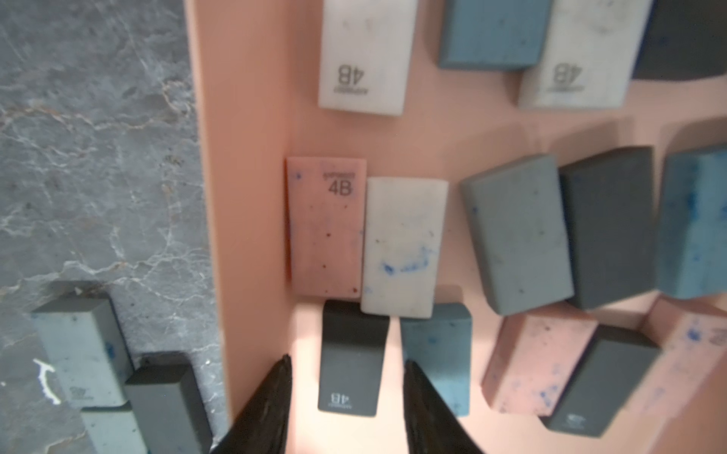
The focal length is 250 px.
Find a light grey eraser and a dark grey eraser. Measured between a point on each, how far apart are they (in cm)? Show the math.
Light grey eraser: pixel (77, 325), depth ≈ 10.3 cm
Dark grey eraser: pixel (163, 391), depth ≈ 11.0 cm
Gap across the image ≈ 4.2 cm
Depth gap = 11.0 - 10.3 = 0.7 cm
Distance = √(gap across the image² + depth gap²) = √(4.2² + 0.7²) = 4.3 cm
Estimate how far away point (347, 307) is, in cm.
9.1
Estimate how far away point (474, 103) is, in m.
0.078
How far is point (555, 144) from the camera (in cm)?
8.0
